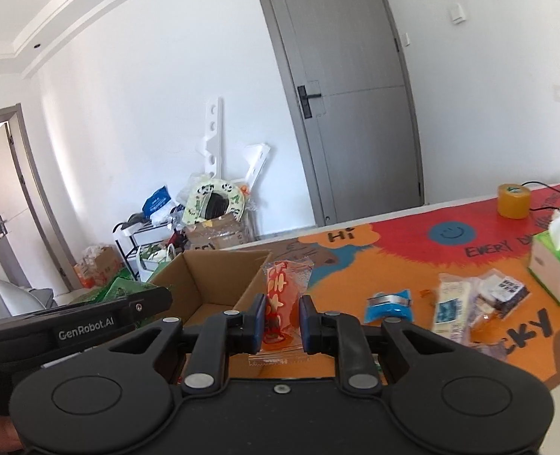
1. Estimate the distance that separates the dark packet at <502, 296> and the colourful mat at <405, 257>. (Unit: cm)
approximately 19.3 cm
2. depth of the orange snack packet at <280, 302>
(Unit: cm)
approximately 12.8 cm
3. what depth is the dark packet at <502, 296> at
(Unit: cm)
approximately 24.2 cm
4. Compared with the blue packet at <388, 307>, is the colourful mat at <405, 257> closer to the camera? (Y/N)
N
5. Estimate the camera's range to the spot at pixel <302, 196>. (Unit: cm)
approximately 201.3 cm
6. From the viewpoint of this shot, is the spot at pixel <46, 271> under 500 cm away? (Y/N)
Y
